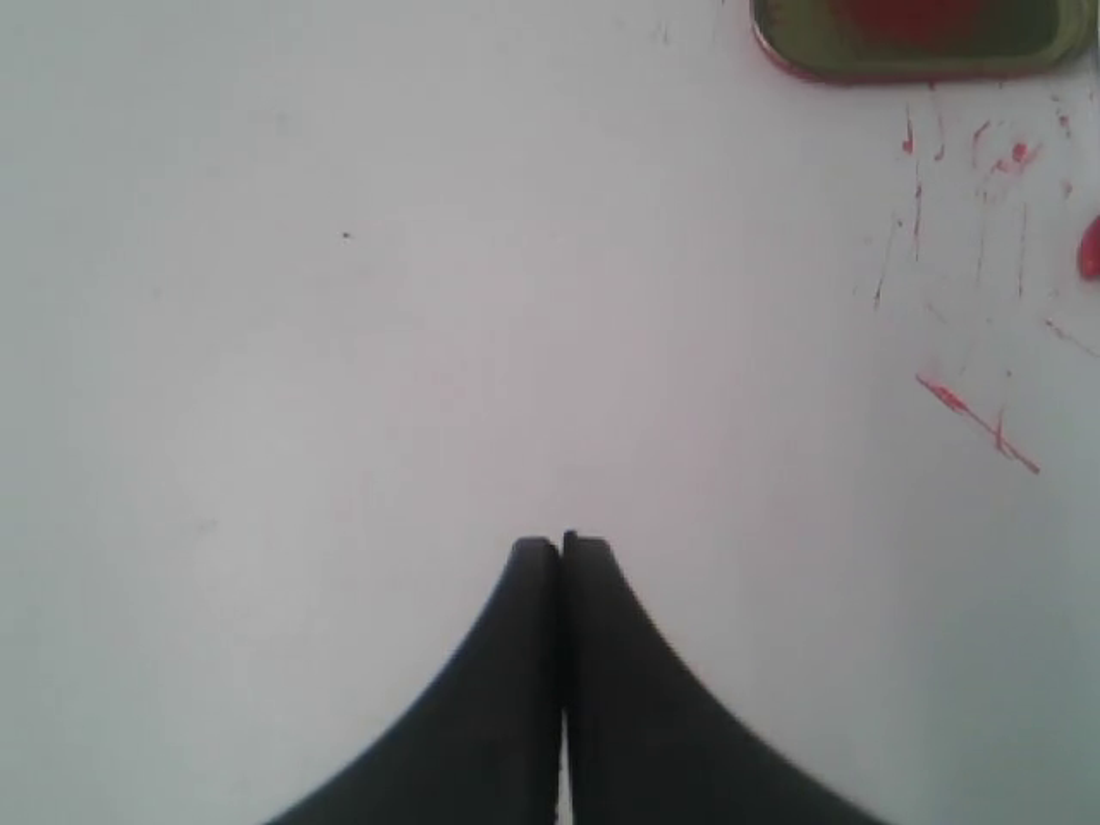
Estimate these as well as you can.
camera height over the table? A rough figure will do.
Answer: About 29 centimeters
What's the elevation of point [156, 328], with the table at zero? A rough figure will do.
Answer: About 0 centimeters
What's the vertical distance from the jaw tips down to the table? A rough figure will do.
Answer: About 16 centimeters
